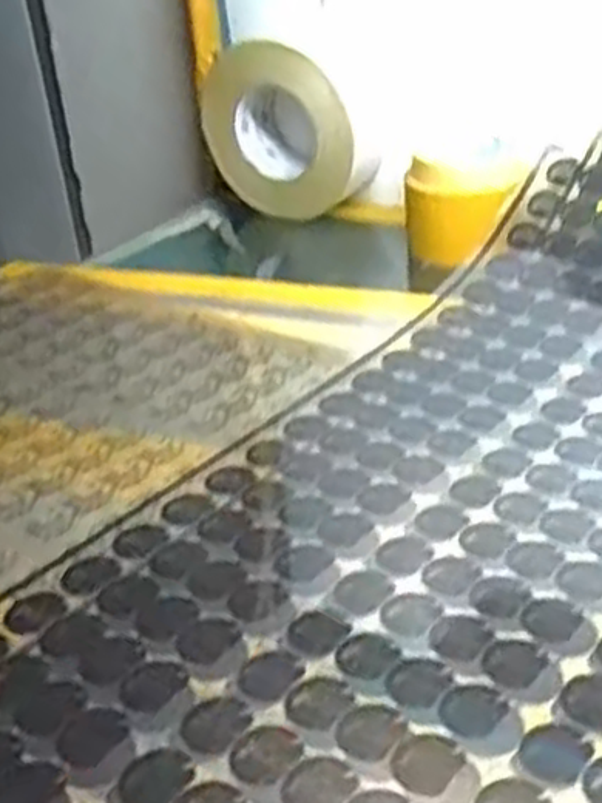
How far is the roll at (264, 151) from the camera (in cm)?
84.1
